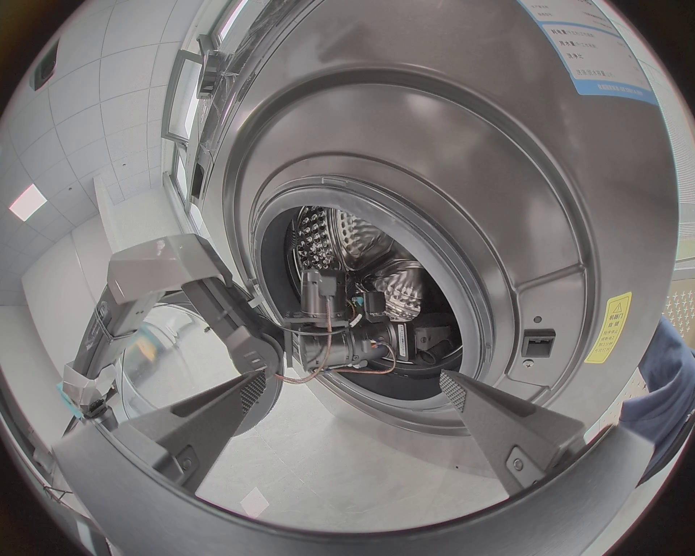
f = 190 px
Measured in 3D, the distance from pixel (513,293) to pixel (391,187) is 9.7 centimetres.
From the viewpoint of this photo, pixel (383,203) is 10.8 centimetres away.
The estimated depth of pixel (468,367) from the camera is 12.8 centimetres.
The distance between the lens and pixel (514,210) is 6.9 centimetres.
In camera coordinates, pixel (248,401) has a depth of 7.4 centimetres.
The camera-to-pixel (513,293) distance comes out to 8.8 centimetres.
